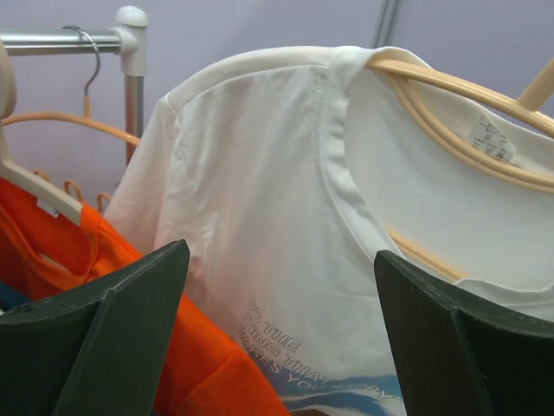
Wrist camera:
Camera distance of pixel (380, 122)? 19.7 centimeters or so.
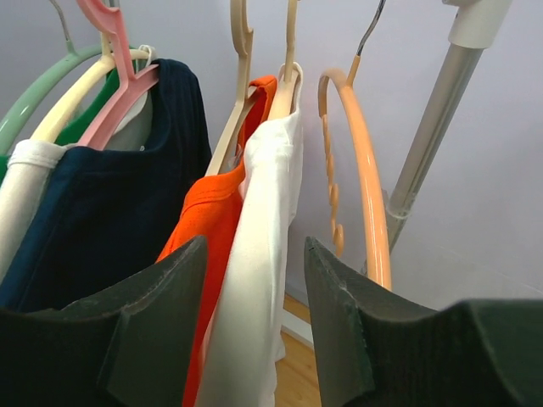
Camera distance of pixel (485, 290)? 45.1 centimeters or so.
